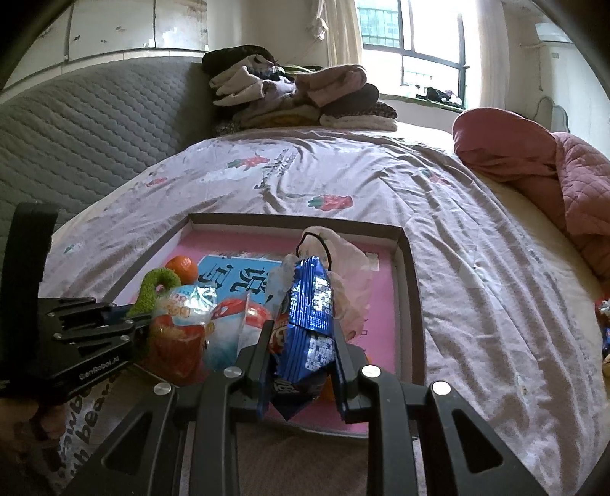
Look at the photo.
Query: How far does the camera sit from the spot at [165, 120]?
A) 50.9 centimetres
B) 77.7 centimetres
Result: B
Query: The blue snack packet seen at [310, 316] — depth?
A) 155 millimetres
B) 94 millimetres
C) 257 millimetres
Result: B
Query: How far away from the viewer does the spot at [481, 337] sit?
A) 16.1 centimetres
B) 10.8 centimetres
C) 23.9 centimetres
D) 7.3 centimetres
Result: A
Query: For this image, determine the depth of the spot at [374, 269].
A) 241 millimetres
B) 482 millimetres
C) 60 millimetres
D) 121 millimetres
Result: A
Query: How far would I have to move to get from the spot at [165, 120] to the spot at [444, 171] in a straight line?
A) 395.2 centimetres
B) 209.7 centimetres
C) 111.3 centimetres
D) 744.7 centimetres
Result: C
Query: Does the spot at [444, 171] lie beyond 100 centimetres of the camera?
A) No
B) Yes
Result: A
